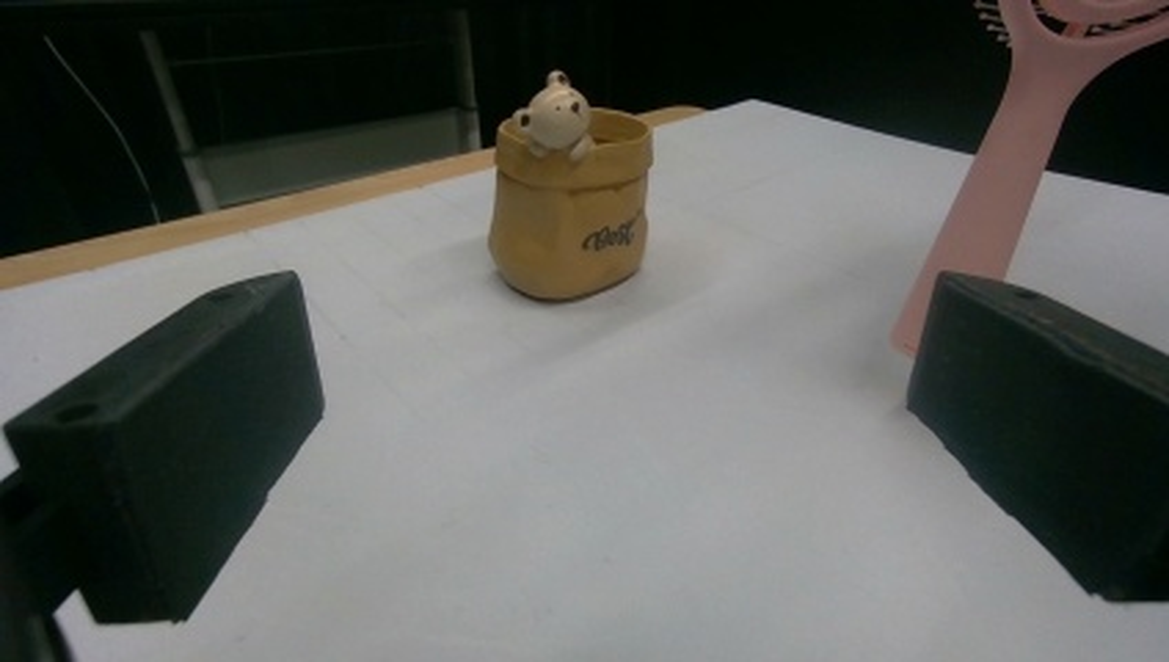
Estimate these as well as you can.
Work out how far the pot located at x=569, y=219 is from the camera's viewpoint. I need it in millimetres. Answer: 280 millimetres
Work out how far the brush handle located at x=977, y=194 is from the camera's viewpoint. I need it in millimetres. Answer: 202 millimetres
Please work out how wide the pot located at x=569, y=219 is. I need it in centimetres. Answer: 7.3 centimetres
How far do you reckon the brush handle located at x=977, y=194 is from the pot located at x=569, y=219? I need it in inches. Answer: 6.3 inches
